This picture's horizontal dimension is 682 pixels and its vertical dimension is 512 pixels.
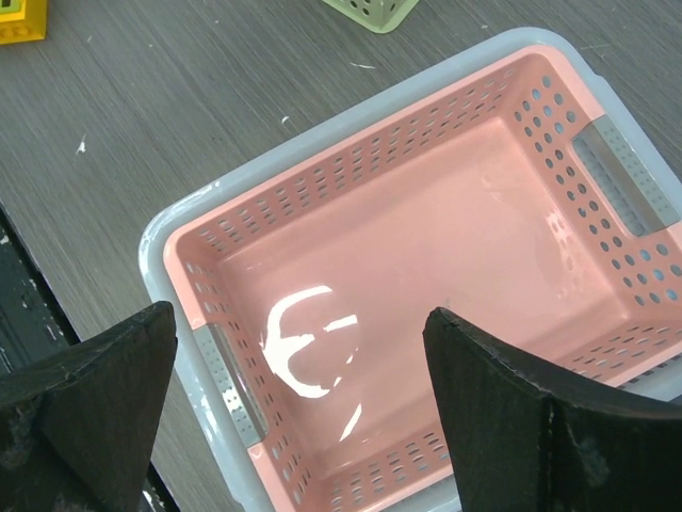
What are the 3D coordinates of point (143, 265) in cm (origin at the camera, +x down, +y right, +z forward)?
(0.6, -14.0, 31.6)

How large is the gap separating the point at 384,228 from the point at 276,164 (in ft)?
0.364

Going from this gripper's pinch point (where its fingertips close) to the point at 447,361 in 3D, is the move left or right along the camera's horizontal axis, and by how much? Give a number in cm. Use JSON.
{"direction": "right", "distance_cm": 4.3}

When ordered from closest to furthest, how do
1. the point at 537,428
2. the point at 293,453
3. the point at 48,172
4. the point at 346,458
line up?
the point at 537,428 → the point at 293,453 → the point at 346,458 → the point at 48,172

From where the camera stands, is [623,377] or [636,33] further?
[636,33]

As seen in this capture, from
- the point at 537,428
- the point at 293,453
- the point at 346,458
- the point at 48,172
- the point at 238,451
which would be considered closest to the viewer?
the point at 537,428

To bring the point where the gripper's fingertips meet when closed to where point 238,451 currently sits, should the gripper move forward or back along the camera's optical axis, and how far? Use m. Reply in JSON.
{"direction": "forward", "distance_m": 0.135}

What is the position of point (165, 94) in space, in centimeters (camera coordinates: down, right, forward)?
(-16.3, -17.7, 45.5)

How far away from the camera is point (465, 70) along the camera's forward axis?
332 mm

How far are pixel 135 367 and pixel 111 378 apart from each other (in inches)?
0.57

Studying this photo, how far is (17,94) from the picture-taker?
0.460 m

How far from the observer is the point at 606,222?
1.101 feet

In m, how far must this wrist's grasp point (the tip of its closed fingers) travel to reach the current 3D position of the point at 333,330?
0.235

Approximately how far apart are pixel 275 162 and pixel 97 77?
0.894 ft

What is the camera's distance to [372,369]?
37.6 cm

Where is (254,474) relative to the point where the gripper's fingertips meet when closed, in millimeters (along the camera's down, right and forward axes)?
(117, -41, 134)

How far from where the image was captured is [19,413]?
66 mm

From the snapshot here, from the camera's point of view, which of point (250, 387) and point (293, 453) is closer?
point (250, 387)

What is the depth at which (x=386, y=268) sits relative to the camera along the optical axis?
386mm

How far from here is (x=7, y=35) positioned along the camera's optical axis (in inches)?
18.00

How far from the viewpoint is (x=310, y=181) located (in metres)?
0.335

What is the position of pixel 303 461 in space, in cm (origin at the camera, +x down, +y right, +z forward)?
(15.1, -2.8, 33.4)

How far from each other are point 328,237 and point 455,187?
0.114 meters

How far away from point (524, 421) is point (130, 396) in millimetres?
87

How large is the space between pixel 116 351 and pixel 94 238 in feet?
1.254

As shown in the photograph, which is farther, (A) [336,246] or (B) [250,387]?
(A) [336,246]

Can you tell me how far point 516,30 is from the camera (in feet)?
1.097
